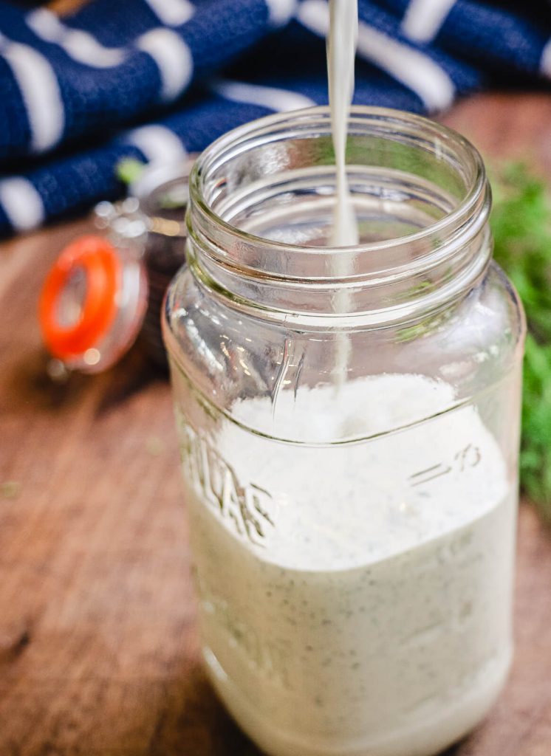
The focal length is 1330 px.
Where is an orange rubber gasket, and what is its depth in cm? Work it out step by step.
Position in the image: (94, 296)
Endpoints: (61, 358), (99, 238)
Span in the image = √((99 - 61)² + (358 - 238)²) = 126 px
Actual span ≈ 4.5 cm
Depth = focal length · actual span / span in the image = 1330 · 4.5 / 126 = 47.5 cm
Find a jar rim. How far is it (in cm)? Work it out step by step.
Position in the image: (323, 119)
Endpoints: (190, 176), (484, 173)
Span in the image = √((484 - 190)² + (176 - 173)²) = 294 px
Actual span ≈ 6.7 cm
Depth = focal length · actual span / span in the image = 1330 · 6.7 / 294 = 30.3 cm
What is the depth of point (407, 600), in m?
0.307
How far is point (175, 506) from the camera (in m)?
0.428
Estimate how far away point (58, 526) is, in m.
0.425
